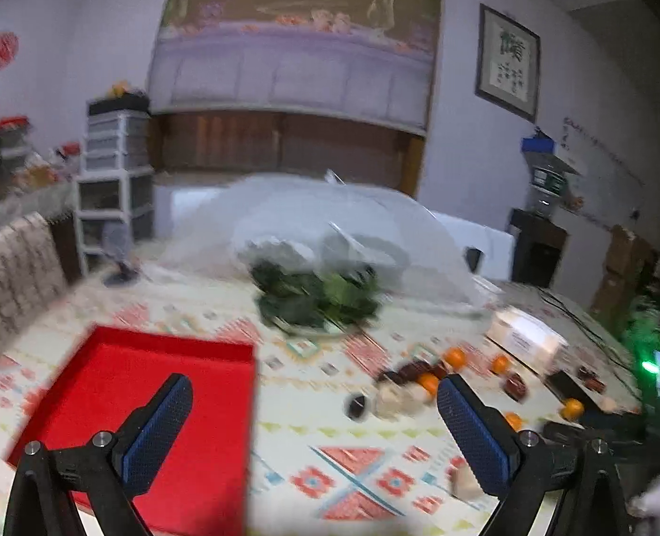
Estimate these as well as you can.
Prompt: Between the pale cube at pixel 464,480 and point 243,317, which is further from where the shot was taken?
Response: point 243,317

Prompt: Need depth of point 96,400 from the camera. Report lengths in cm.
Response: roughly 21.7 centimetres

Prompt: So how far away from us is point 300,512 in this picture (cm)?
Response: roughly 17.6 centimetres

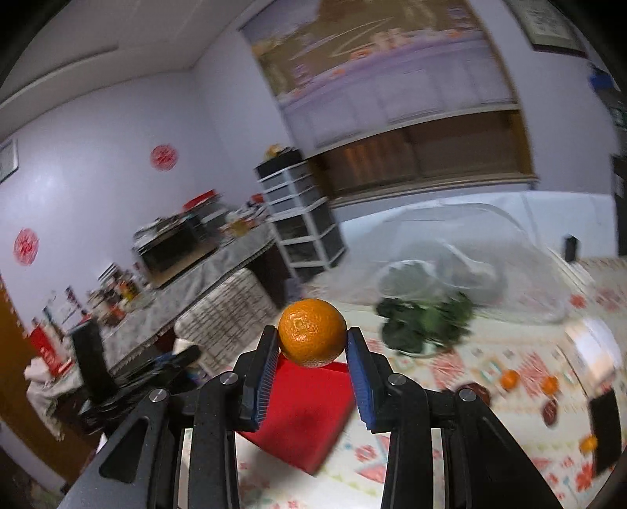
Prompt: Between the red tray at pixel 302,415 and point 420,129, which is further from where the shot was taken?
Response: point 420,129

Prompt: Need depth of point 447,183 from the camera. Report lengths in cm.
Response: roughly 122.4 centimetres

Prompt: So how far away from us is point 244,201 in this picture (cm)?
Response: roughly 217.6 centimetres

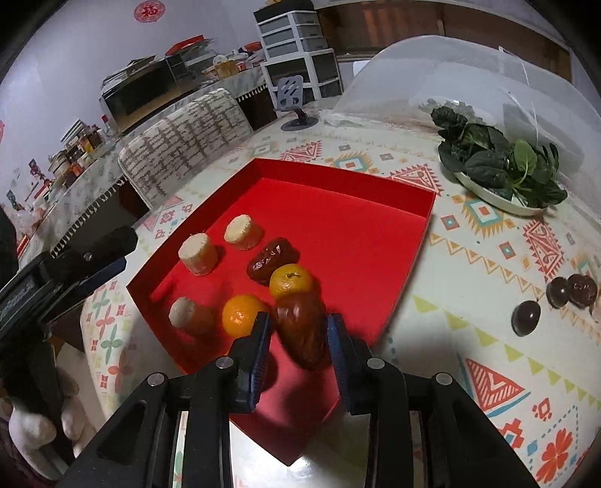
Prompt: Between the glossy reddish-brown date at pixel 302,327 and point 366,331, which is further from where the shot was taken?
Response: point 366,331

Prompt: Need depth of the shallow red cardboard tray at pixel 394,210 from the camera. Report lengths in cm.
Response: roughly 21.7 centimetres

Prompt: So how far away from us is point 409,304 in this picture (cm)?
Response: roughly 16.0 centimetres

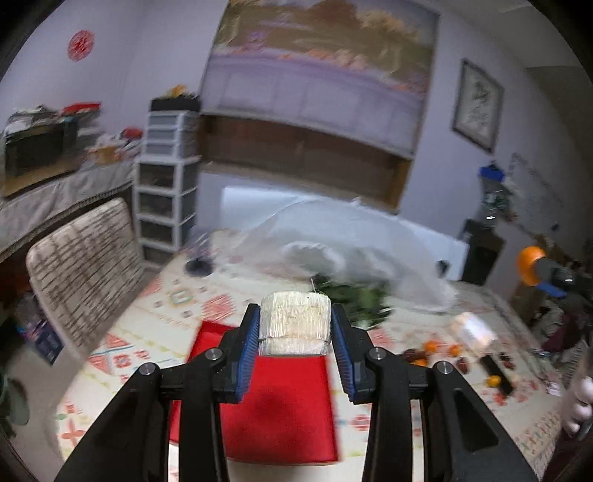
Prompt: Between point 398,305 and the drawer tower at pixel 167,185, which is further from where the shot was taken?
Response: the drawer tower at pixel 167,185

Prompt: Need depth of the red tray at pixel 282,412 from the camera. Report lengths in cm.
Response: roughly 28.3 centimetres

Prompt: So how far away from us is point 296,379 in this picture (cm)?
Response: roughly 34.5 centimetres

